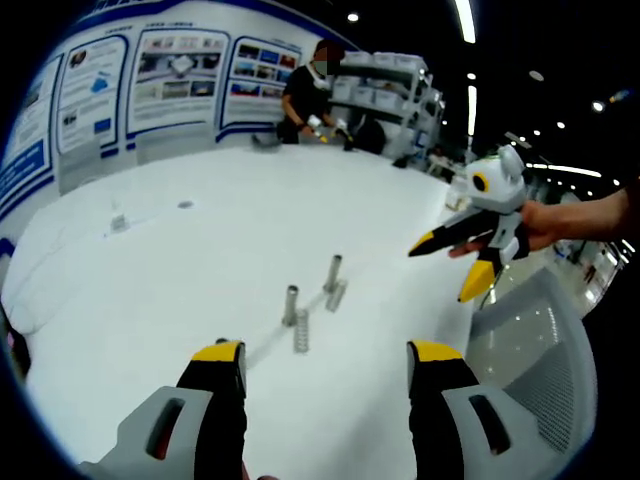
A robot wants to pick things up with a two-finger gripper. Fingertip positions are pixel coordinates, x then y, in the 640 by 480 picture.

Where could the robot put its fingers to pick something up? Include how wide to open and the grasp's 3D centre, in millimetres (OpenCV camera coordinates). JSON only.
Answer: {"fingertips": [[314, 267], [350, 283]], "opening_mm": 53, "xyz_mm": [12, 40, 277]}

